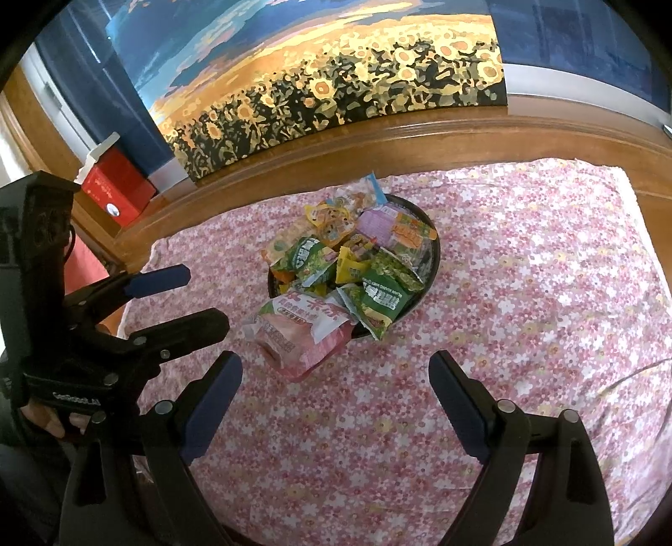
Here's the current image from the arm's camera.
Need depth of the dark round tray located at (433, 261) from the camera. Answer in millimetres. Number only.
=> 215
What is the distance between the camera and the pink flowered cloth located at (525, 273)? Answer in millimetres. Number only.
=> 185
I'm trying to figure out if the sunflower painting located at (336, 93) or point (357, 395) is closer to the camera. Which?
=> point (357, 395)
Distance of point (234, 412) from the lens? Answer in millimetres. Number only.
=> 210
